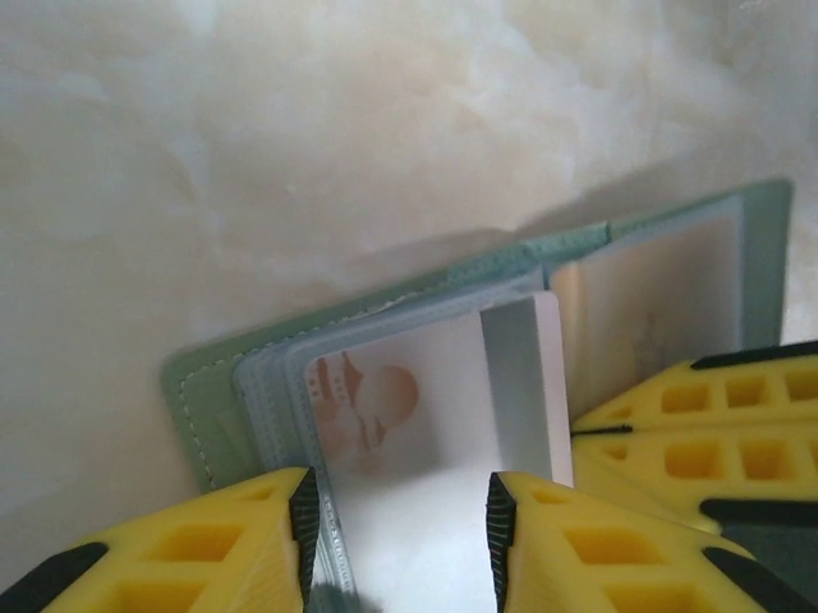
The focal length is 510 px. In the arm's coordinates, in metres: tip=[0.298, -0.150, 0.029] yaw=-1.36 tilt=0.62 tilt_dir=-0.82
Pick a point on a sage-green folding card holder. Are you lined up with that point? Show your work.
Sage-green folding card holder: at (197, 377)
Spot straight below the gripper: (388, 480)
Gap right in the picture: about -0.033 m
Gap up in the picture: about 0.023 m
Picture right, in the arm's axes = (cos(yaw), sin(yaw)) = (cos(-1.36), sin(-1.36)) = (0.209, -0.978)
Picture up, in the arm's axes = (-sin(yaw), cos(yaw)) = (0.978, 0.209)
Move = gap right * picture right + gap up * picture up = -0.033 * (0.209, -0.978) + 0.023 * (0.978, 0.209) = (0.016, 0.037) m
New position = tip + move = (0.298, -0.150) + (0.016, 0.037) = (0.314, -0.113) m
Distance to move = sqrt(0.016^2 + 0.037^2) = 0.040 m
Lined up (within 0.02 m)? 0.040 >= 0.02, so no
